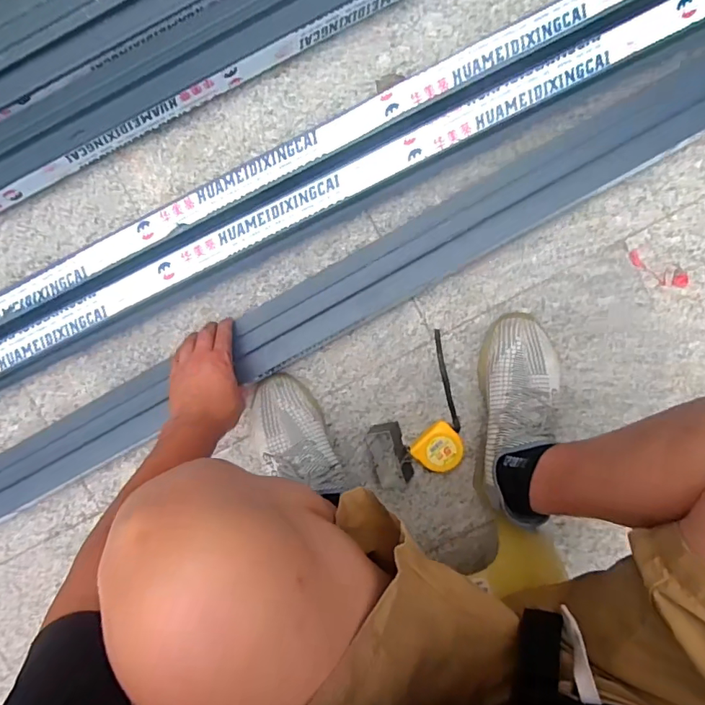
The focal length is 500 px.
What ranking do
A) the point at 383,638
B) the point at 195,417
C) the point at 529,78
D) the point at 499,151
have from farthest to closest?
the point at 499,151 → the point at 529,78 → the point at 195,417 → the point at 383,638

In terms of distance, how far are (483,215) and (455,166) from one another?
0.099 meters

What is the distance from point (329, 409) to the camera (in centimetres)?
75.4

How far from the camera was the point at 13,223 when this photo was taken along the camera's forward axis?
73.6 cm

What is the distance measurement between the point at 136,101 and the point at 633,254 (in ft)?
2.339

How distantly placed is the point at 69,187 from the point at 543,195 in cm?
67.0

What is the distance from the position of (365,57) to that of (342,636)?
28.26 inches

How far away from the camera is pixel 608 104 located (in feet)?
2.276

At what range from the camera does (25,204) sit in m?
0.726

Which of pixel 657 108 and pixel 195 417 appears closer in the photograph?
pixel 195 417

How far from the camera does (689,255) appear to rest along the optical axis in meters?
0.717

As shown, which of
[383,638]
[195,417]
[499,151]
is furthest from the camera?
[499,151]

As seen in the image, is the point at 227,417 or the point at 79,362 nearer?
the point at 227,417

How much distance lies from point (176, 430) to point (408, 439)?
1.150ft

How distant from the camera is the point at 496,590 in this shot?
1.973 feet

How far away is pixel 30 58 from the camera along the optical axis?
2.246 ft

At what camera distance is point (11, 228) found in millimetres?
736

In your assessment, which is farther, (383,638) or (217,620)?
(383,638)

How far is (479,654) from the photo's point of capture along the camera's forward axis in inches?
15.49

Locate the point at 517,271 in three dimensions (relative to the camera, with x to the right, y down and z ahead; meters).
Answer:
(0.239, -0.115, 0.728)

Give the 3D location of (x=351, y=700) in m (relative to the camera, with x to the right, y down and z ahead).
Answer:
(0.000, 0.201, 0.276)

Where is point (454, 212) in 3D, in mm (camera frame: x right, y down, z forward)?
(137, -185, 674)

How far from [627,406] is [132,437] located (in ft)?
2.461
